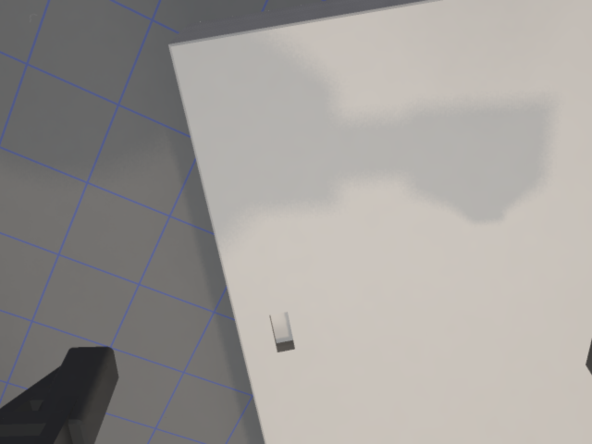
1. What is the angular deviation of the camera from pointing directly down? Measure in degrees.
23
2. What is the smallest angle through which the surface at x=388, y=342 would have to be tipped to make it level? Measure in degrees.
0
